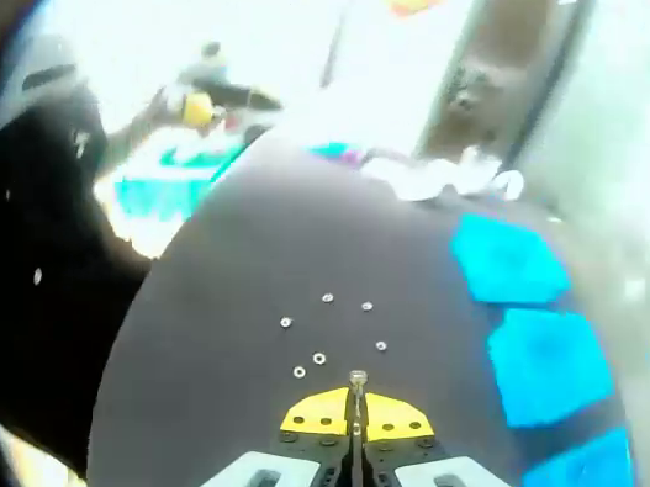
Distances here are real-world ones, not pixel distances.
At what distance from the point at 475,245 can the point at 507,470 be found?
270 millimetres

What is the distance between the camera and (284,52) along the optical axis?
133.5 cm

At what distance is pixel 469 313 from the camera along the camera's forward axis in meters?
0.26

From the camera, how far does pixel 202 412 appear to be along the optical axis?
15.2 centimetres

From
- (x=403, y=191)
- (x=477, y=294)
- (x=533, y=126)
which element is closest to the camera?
(x=477, y=294)

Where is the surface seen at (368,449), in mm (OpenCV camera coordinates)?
(10, 56, 55)

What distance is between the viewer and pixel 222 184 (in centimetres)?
38.3

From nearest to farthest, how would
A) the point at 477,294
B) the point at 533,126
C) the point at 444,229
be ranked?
the point at 477,294, the point at 444,229, the point at 533,126

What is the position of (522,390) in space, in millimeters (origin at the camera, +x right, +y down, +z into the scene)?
(176, 132, 159)

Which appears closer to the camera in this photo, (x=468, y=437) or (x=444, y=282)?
(x=468, y=437)

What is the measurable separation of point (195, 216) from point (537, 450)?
19.12 inches

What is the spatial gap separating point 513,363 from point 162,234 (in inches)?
61.55

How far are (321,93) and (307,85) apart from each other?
10.4 centimetres

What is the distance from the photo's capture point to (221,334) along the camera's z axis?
0.21m

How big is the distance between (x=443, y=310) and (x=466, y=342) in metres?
0.04

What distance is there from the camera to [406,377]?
19.7 centimetres

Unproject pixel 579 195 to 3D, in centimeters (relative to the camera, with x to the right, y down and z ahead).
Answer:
(54.7, -12.9, 36.5)

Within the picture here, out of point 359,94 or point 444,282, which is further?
point 359,94

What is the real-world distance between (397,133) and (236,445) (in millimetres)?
1718

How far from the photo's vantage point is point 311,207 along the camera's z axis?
365mm

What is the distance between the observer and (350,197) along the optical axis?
0.40 m

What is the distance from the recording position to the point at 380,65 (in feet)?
4.21
